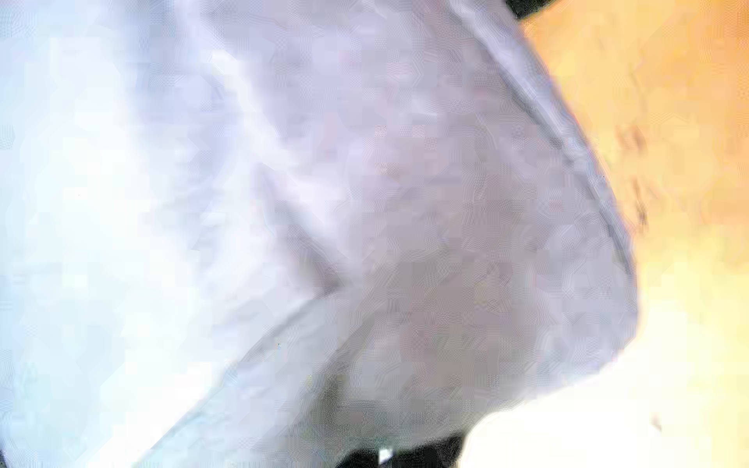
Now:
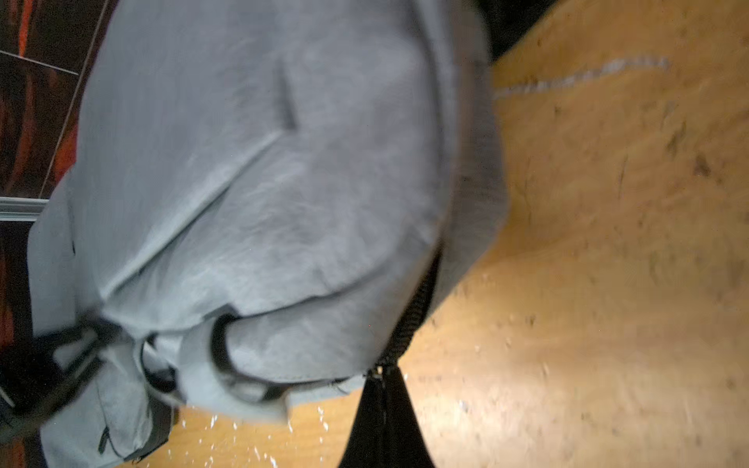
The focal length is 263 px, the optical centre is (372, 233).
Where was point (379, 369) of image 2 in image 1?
moved
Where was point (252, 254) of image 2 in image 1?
moved
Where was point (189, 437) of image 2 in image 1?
out of view
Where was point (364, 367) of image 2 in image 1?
moved
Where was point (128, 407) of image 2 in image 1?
out of view
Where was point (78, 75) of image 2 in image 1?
out of view
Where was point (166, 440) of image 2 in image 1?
out of view
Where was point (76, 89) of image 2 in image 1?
out of view
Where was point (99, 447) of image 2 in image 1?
out of view
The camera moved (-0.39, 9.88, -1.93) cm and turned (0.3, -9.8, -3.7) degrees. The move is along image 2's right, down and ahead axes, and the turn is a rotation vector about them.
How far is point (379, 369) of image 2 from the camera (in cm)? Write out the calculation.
Match in image 1: it moved, so can't triangulate
Depth by eye: about 9.0 cm
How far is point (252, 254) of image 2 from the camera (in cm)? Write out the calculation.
Match in image 1: it moved, so can't triangulate
Depth by eye: about 8.4 cm
